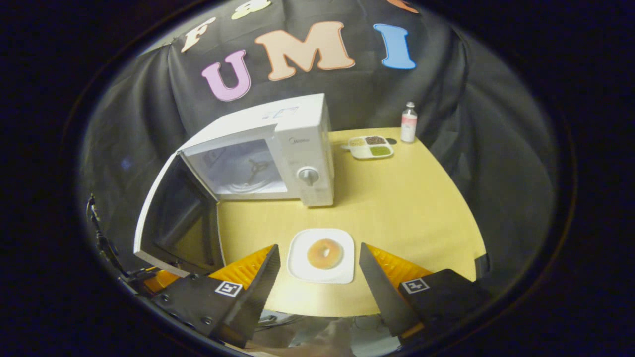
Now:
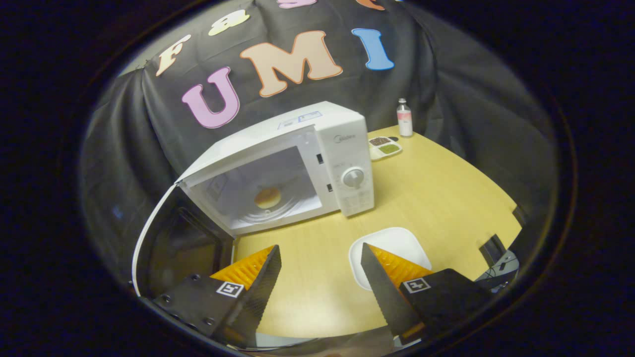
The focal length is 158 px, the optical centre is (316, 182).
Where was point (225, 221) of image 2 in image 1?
[212, 187]
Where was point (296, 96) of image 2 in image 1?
[303, 83]
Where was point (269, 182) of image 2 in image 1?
[259, 160]
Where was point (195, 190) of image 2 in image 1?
[192, 159]
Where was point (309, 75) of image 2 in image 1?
[319, 65]
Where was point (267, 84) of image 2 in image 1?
[276, 69]
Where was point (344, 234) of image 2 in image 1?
[299, 221]
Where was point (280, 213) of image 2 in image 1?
[254, 189]
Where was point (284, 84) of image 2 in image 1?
[292, 70]
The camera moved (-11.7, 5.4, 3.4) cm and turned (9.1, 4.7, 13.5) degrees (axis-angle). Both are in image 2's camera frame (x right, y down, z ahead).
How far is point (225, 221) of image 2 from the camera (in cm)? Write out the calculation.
In image 1: (212, 187)
Lens distortion: too large to triangulate
Depth by eye ≈ 40.8 cm
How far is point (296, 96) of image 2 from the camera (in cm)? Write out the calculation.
In image 1: (303, 83)
Lens distortion: too large to triangulate
Depth by eye ≈ 57.1 cm
